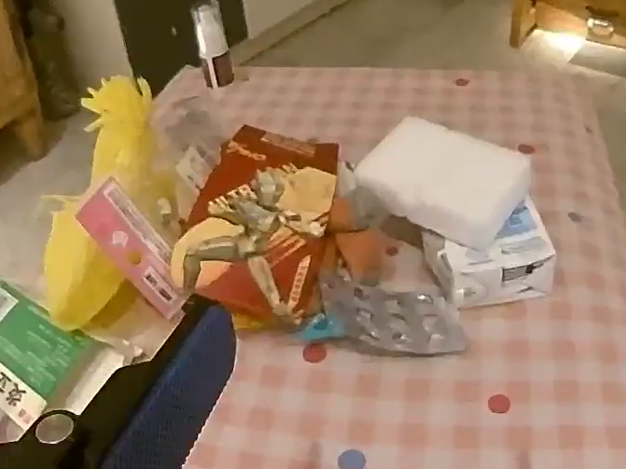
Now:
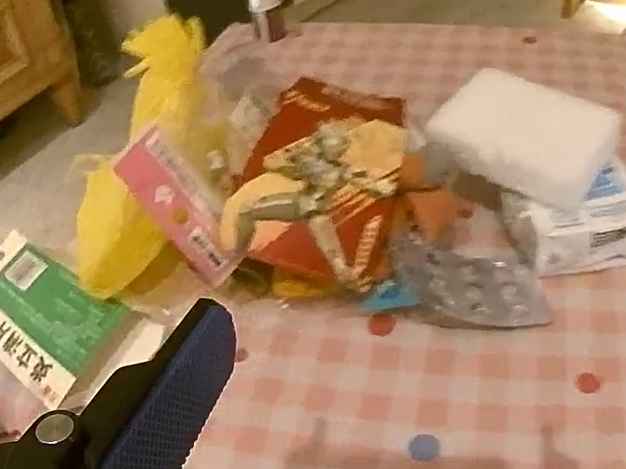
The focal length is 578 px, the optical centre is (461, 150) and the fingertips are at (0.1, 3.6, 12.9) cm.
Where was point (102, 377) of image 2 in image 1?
[84, 391]
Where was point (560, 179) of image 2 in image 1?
[473, 220]
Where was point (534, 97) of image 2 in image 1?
[451, 144]
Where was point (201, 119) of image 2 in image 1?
[151, 169]
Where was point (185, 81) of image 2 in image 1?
[137, 135]
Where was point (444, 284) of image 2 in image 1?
[369, 317]
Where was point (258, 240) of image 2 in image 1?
[203, 278]
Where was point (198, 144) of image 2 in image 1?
[149, 192]
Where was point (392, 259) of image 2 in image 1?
[321, 295]
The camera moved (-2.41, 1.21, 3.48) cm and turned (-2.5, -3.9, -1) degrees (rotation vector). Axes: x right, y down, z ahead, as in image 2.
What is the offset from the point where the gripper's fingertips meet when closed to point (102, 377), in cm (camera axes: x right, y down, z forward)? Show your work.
Match in image 1: (84, 391)
Lens distortion: too large to triangulate
Depth by eye ~ 25.6 cm
Right of the camera ~ -19.9 cm
Down from the camera ~ 12.6 cm
From the fingertips = (right, down, depth) - fingertips = (-19.9, 12.6, 25.6) - (0.1, 3.6, 12.9) = (-20.0, 9.0, 12.7) cm
Would closing now pinch that exact spot? no
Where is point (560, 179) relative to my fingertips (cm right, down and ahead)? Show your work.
Match in image 1: (473, 220)
Lens distortion: small
With the camera's turn undone = (473, 220) rotated by (2.5, 3.9, 1) degrees = (511, 195)
Shift in x = 511 - 560 = -49 px
Pixels from centre = 511 - 461 = 50 px
Depth = (focal length * move right - pixels from centre * move ahead) / shift = (578 * (-2.41) - 50 * 3.48) / (-49) = (-1392.98 - 174) / (-49) = -1566.98 / (-49) = 32.0 cm
Right of the camera = (x - centre x) * depth / focal length = (560 - 461) * 32.0 / 578 = 5.5 cm
Down from the camera = (y - centre y) * depth / focal length = (179 - 150) * 32.0 / 578 = 1.6 cm
From the fingertips = (right, down, depth) - fingertips = (5.5, 1.6, 32.0) - (0.1, 3.6, 12.9) = (5.4, -2.0, 19.1) cm
Would closing now pinch that exact spot? no
